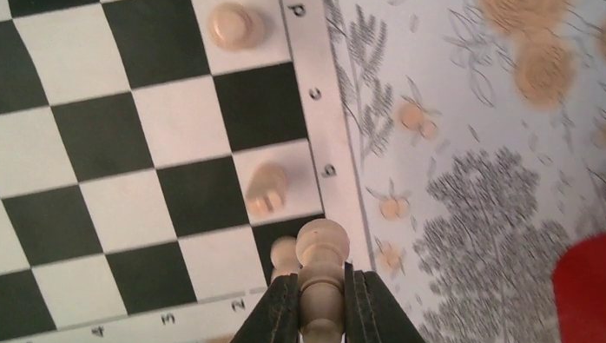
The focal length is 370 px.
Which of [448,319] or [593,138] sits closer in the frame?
[593,138]

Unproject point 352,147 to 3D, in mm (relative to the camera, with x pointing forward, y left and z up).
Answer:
(181, -24, 12)

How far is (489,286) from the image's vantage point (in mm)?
203

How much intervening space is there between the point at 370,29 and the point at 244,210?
10.5cm

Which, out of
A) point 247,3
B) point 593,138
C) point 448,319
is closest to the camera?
point 247,3

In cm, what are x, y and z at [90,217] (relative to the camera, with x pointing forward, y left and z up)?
(18.5, 10.3, -2.2)

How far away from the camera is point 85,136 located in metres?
0.175

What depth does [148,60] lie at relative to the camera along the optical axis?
16.6 cm

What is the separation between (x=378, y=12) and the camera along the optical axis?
0.540ft

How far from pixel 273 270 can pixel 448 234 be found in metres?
0.093

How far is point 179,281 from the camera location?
19.6cm

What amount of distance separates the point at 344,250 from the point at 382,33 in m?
0.106

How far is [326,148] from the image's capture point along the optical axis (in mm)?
179

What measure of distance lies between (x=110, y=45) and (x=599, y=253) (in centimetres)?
25.8

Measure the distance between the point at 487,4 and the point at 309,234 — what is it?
137 millimetres

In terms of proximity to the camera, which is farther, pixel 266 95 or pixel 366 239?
pixel 366 239

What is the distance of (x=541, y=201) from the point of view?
0.626 ft

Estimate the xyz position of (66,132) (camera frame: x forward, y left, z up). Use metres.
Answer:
(0.174, 0.108, 0.018)

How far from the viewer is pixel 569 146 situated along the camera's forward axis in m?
0.183

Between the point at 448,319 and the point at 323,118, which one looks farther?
the point at 448,319

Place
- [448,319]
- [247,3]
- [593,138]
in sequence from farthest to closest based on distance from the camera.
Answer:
1. [448,319]
2. [593,138]
3. [247,3]

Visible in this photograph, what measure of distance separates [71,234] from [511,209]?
224 mm

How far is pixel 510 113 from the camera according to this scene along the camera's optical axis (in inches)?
7.01
